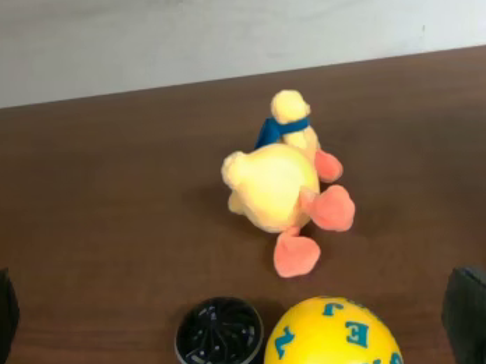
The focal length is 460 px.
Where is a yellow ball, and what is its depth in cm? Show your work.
Location: (333, 345)
Edge pixels: (268, 339), (394, 339)
Size in pixels = 394 − 268 = 126 px
Real size ≈ 6.0 cm
Depth = focal length × real size ÷ size in pixels = 460 × 6.0 ÷ 126 = 21.9 cm
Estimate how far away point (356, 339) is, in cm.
20.8
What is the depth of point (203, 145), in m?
0.493
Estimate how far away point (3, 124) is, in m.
0.652
